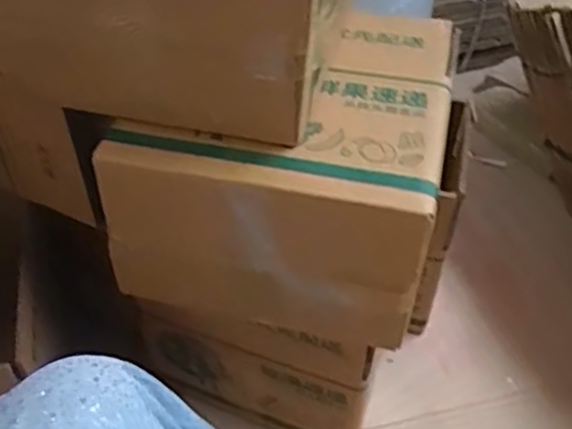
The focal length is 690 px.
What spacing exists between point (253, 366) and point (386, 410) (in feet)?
0.766

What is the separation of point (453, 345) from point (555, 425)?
162 mm

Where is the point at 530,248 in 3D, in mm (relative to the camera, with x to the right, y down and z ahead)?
(402, 53, 1179)

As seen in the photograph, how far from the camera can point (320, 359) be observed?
2.574ft

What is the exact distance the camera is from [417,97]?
658mm

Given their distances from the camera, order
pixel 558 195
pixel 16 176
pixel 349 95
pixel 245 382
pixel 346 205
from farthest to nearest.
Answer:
pixel 558 195
pixel 245 382
pixel 16 176
pixel 349 95
pixel 346 205

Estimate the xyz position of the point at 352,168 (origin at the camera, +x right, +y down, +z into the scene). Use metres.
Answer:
(0.056, -0.039, 0.584)

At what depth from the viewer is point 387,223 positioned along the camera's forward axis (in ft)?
1.877

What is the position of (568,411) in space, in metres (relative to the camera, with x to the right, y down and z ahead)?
(0.375, 0.259, 0.978)

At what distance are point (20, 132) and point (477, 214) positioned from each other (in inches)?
31.24

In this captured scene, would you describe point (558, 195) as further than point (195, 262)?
Yes

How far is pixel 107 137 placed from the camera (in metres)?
0.613

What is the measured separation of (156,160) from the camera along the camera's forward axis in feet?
1.950

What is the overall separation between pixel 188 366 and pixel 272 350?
147mm

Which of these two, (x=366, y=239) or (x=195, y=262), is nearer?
(x=366, y=239)

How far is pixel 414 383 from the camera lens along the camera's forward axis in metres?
1.010

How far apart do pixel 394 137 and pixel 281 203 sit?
12.1 centimetres

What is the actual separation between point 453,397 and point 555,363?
6.29 inches

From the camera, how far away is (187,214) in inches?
24.97

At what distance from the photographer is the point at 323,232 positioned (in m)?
0.598

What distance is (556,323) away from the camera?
107.5cm

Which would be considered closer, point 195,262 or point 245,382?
point 195,262

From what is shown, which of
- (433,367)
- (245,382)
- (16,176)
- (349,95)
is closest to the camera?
(349,95)
